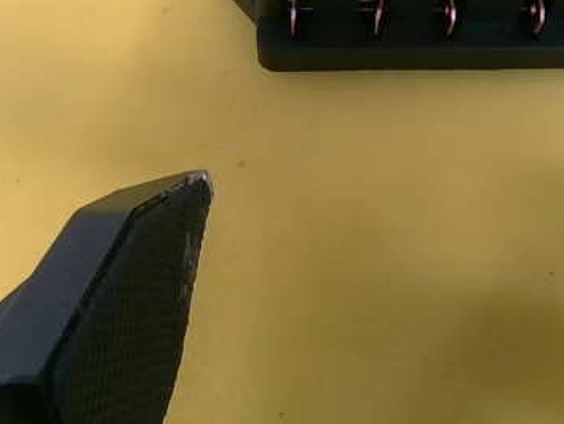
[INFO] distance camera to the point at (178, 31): 13.6 centimeters.
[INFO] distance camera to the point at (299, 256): 11.4 centimeters.
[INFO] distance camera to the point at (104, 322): 7.0 centimeters.
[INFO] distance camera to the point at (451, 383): 10.4 centimeters.
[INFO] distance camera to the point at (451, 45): 12.3 centimeters.
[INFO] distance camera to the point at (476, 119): 12.5 centimeters.
